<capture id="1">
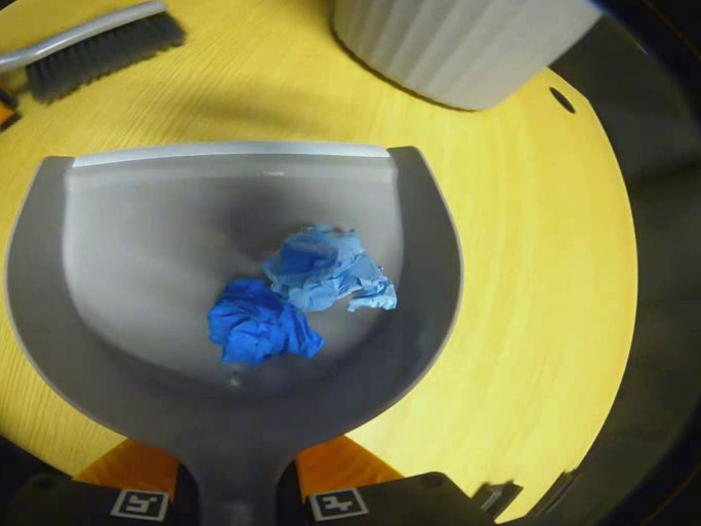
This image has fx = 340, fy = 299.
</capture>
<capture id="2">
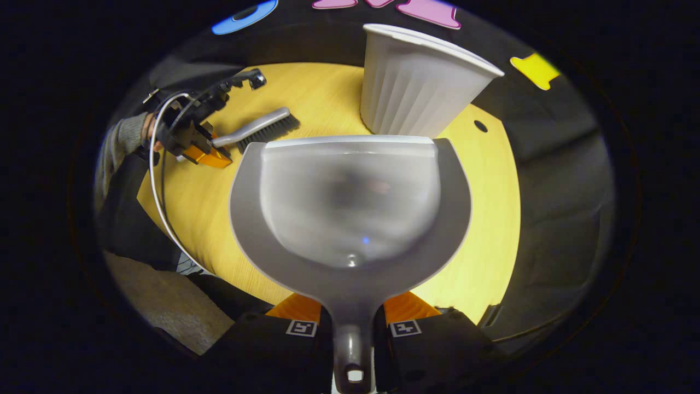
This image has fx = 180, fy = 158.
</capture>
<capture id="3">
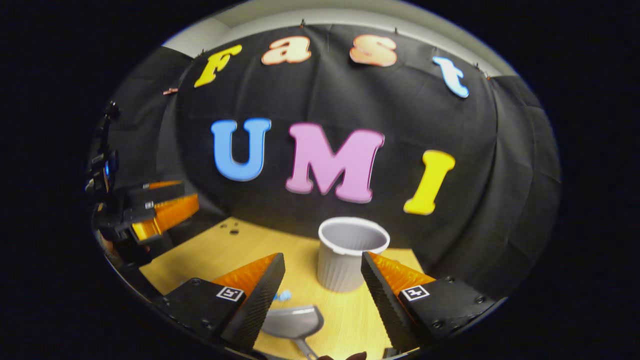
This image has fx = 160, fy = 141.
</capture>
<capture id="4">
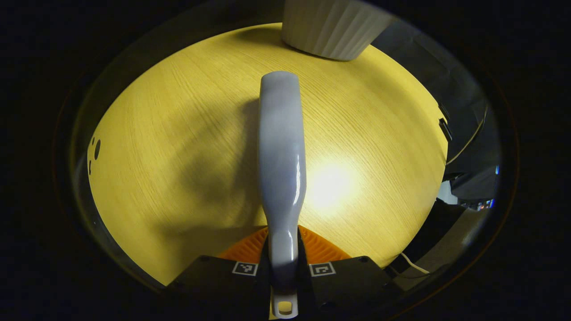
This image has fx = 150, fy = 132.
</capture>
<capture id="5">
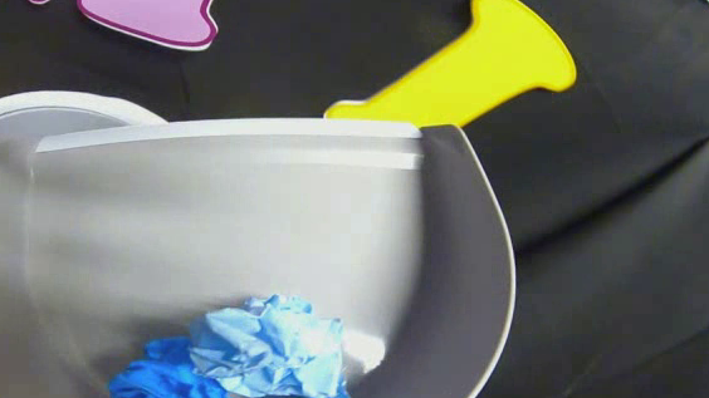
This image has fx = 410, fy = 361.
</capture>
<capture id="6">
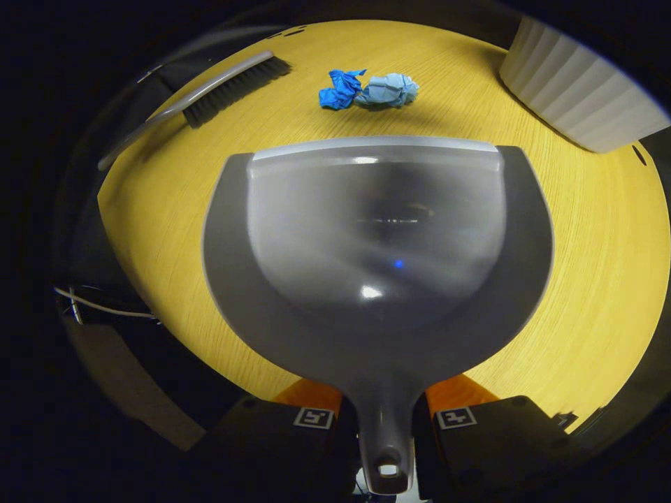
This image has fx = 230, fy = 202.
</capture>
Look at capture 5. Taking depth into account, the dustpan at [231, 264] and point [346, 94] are 32.1 centimetres apart.
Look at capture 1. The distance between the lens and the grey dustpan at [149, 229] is 13.2 centimetres.
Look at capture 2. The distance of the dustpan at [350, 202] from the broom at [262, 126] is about 25.0 centimetres.
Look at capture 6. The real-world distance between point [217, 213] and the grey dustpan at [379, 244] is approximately 9.9 centimetres.
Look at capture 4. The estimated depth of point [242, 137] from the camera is 14.0 centimetres.
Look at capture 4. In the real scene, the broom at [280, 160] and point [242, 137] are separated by 6.7 centimetres, point to point.
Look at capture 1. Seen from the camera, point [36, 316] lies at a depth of 8.2 centimetres.
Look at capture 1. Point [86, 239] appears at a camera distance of 11.9 centimetres.
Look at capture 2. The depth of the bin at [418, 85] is 16.2 centimetres.
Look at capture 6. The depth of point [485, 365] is 10.9 centimetres.
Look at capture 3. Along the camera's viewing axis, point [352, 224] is 51.6 centimetres out.
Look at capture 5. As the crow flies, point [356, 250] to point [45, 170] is 13.6 centimetres.
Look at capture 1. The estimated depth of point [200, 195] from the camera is 14.2 centimetres.
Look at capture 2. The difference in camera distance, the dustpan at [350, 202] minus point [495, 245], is -10.2 centimetres.
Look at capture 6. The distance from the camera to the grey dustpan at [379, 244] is 12.6 centimetres.
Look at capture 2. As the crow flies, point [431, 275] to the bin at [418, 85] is 23.3 centimetres.
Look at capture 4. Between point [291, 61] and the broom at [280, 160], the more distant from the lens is point [291, 61].
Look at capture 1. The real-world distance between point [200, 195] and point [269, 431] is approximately 12.3 centimetres.
